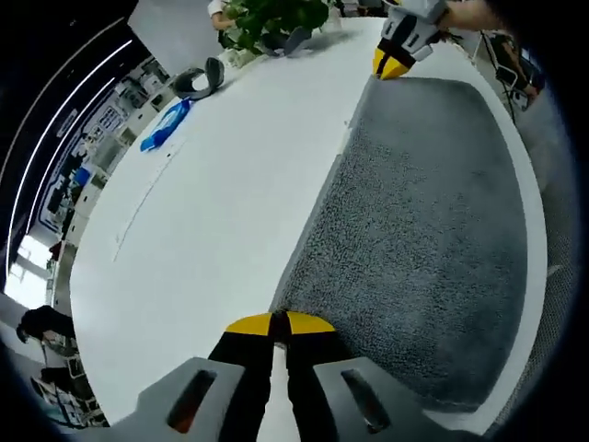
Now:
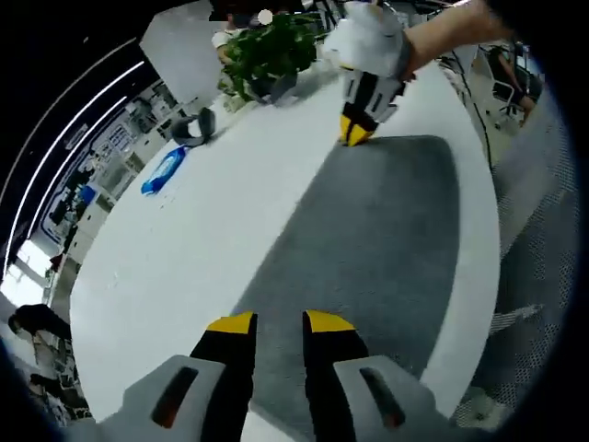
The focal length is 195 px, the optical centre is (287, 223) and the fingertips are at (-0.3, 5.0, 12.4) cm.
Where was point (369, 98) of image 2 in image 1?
[406, 37]
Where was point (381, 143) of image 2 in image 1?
[414, 81]
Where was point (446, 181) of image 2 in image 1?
[488, 121]
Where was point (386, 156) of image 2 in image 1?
[422, 92]
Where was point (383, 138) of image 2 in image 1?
[415, 78]
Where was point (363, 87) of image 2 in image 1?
[402, 27]
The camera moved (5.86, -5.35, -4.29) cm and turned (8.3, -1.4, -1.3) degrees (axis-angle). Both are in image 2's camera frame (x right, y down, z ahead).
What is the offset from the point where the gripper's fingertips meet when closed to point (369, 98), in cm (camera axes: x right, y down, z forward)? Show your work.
Match in image 1: (406, 37)
Lens distortion: too large to triangulate
Depth by eye ≈ 18.6 cm
Right of the camera ≈ 10.0 cm
Down from the camera ≈ -15.2 cm
From the fingertips = (right, down, depth) - fingertips = (10.0, -15.2, 18.6) - (-0.3, 5.0, 12.4) = (10.3, -20.2, 6.2) cm
Would closing now pinch that exact spot? no
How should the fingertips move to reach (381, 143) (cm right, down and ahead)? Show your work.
Match in image 1: (414, 81)
Lens distortion: too large to triangulate
Depth by eye ≈ 24.5 cm
Right of the camera ≈ 13.8 cm
Down from the camera ≈ -11.9 cm
From the fingertips = (right, down, depth) - fingertips = (13.8, -11.9, 24.5) - (-0.3, 5.0, 12.4) = (14.1, -16.9, 12.1) cm
Would closing now pinch that exact spot? no
